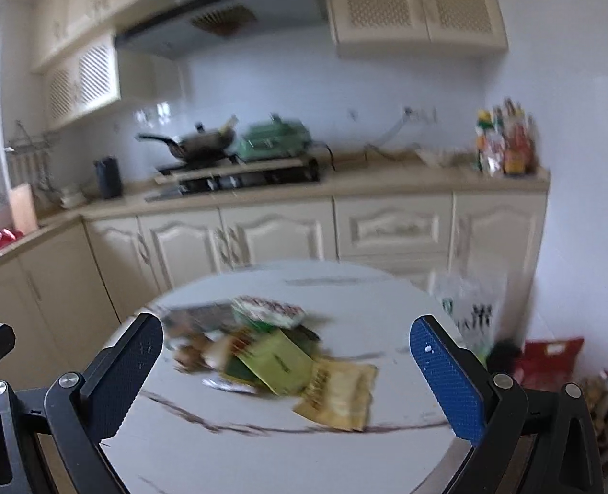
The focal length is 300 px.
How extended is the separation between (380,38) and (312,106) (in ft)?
1.684

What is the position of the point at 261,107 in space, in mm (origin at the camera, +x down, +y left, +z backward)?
(-706, 209, -1373)

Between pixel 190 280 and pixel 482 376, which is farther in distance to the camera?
pixel 190 280

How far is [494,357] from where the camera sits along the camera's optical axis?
1.013 metres

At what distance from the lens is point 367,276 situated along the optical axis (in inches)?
22.35

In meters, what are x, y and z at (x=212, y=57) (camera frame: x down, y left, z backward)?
(-1.011, 0.476, -1.294)

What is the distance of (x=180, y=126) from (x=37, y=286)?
1141 millimetres

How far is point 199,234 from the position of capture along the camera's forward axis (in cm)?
107.5

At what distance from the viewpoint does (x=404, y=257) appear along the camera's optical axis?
98.5 centimetres

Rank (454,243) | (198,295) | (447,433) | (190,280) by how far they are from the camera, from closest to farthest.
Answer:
(447,433)
(198,295)
(454,243)
(190,280)

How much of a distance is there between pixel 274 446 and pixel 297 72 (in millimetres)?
1474

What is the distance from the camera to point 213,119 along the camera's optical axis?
1.430 m

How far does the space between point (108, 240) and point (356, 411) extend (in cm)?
133.0

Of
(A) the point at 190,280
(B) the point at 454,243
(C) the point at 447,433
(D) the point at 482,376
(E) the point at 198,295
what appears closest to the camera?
(D) the point at 482,376

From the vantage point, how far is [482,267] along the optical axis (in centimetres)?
94.4

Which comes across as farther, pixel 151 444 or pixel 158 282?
pixel 158 282

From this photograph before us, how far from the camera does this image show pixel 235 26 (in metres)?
1.042

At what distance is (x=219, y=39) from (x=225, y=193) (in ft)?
2.853

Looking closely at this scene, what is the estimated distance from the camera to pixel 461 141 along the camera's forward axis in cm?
125.2

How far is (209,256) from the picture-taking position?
43.56 inches

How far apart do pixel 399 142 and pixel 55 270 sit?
1.735 m

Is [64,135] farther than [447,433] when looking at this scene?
Yes

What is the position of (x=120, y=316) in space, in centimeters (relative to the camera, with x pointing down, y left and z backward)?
(39.9, 100.4, -138.4)
